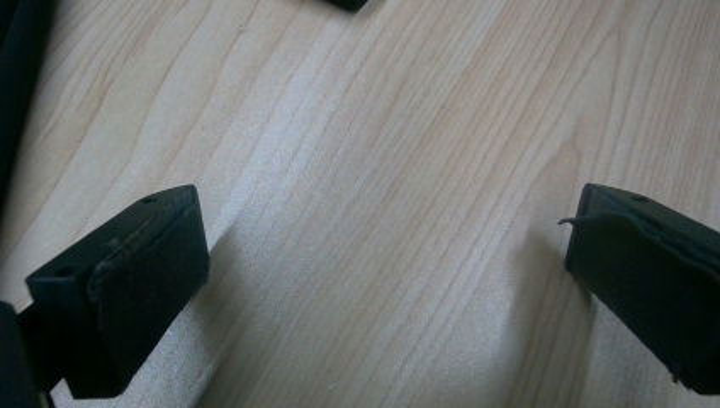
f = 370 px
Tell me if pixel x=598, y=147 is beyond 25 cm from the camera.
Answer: No.
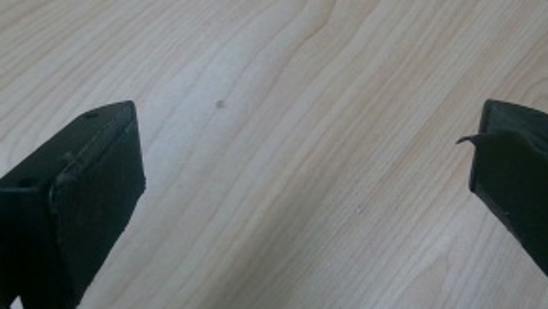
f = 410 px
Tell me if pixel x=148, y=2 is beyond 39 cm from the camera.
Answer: No.
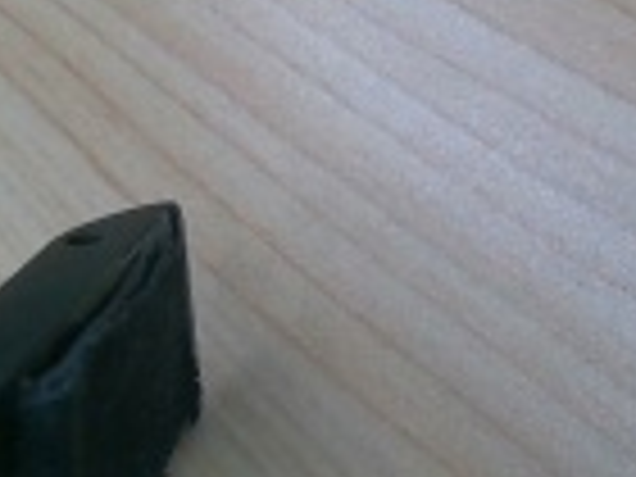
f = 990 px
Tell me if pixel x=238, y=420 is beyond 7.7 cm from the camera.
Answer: Yes.
